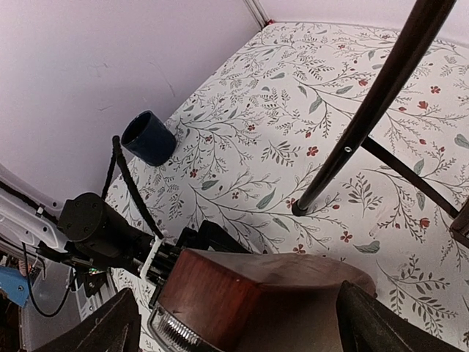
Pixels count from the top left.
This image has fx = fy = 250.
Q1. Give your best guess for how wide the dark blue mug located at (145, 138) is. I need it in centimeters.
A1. 8.1 cm

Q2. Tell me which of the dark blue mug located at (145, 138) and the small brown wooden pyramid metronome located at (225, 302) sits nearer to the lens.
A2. The small brown wooden pyramid metronome

